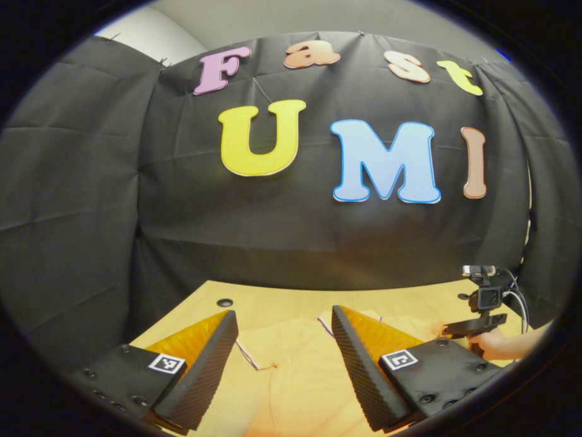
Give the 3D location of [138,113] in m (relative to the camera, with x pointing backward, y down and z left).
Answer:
(-0.792, -0.733, 0.908)

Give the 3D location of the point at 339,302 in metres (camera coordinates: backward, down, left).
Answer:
(-0.626, 0.325, -0.169)

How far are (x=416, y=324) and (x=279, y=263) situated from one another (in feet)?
1.765

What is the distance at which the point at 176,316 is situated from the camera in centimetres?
48.3

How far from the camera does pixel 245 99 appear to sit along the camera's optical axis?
29.11 inches

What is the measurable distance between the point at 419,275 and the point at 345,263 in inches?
12.79

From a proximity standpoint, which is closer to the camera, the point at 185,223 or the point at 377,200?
the point at 377,200

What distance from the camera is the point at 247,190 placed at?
730mm

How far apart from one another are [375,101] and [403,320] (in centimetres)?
89.2

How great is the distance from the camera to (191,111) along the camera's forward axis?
2.563ft

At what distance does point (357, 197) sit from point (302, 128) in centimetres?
35.3

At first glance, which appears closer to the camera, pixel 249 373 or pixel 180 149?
pixel 249 373

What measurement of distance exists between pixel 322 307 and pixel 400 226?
417 millimetres

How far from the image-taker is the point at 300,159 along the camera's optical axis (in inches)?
27.53

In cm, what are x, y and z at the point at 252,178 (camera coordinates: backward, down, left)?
(-72.6, -16.7, 14.3)

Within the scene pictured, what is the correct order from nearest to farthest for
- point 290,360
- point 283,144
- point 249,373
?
1. point 249,373
2. point 290,360
3. point 283,144

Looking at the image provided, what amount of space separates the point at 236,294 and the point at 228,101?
92.9 cm

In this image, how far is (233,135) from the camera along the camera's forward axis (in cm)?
73.8

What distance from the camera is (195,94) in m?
0.776

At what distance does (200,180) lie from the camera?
76.2cm

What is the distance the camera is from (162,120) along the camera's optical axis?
0.808 meters

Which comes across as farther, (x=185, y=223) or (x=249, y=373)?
(x=185, y=223)

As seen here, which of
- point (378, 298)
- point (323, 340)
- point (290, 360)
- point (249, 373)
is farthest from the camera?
point (378, 298)
